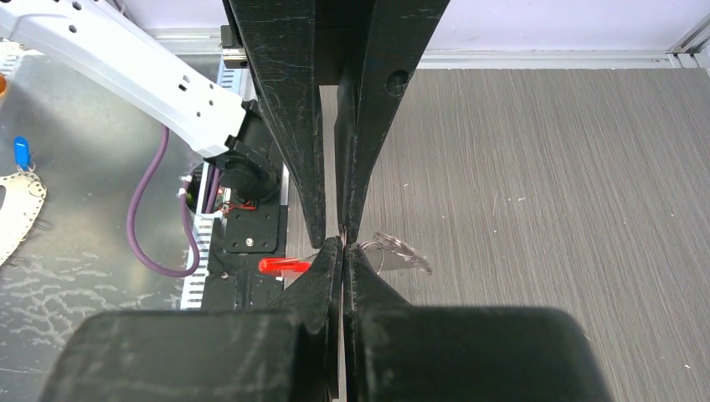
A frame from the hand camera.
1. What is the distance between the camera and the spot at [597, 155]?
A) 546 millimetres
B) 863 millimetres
A) 546 millimetres
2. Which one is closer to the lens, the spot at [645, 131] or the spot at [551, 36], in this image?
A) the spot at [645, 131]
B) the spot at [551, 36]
A) the spot at [645, 131]
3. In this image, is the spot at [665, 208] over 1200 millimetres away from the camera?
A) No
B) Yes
A) No
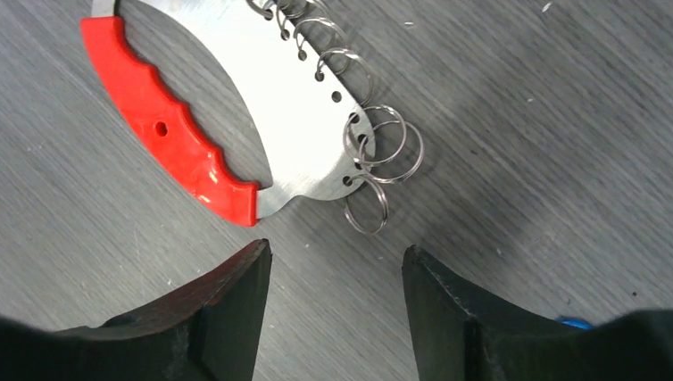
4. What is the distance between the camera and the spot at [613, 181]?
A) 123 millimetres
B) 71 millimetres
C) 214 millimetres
A) 123 millimetres
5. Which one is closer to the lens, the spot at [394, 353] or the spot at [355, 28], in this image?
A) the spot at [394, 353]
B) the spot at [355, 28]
B) the spot at [355, 28]
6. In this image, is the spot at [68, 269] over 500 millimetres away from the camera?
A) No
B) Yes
A) No
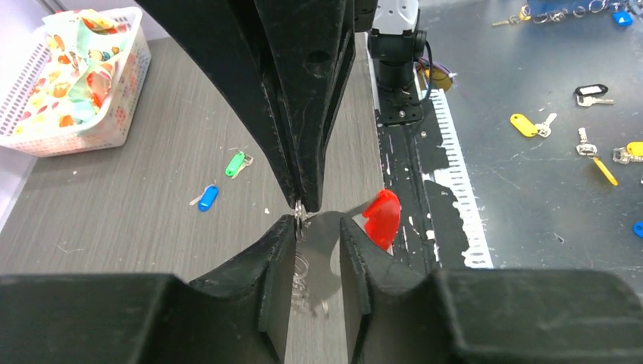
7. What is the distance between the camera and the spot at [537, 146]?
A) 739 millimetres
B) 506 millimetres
B) 506 millimetres
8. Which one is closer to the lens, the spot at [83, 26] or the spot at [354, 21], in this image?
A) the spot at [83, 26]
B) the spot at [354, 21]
B) the spot at [354, 21]
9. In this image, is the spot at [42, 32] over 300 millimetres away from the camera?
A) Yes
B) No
A) Yes
